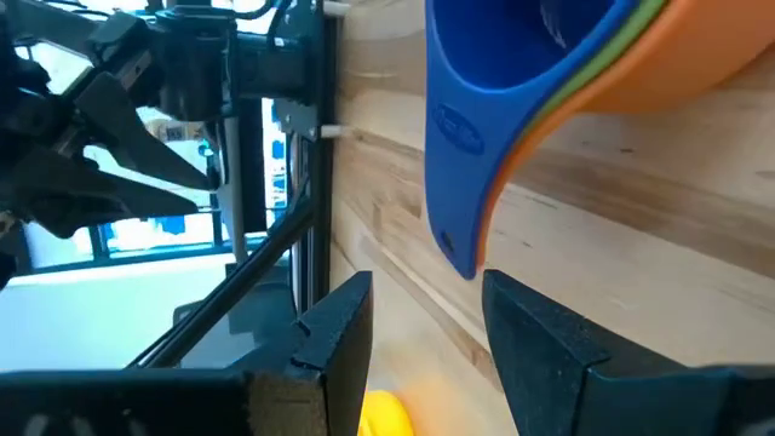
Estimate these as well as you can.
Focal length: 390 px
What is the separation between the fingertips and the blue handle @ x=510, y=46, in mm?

I estimate 73 millimetres.

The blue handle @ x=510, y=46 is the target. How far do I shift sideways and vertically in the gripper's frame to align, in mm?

It's 23 millimetres to the right and 63 millimetres up.

